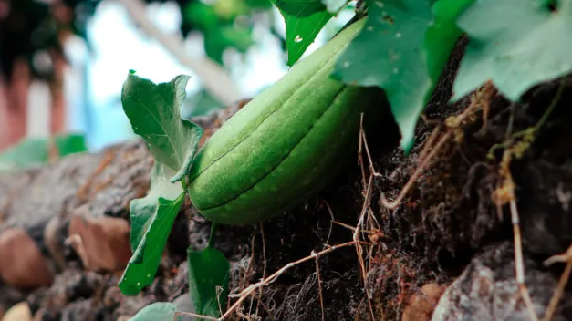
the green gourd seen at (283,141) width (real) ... 6.7 cm
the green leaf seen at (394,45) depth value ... 61.3 cm
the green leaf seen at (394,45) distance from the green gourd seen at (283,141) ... 10.6 cm
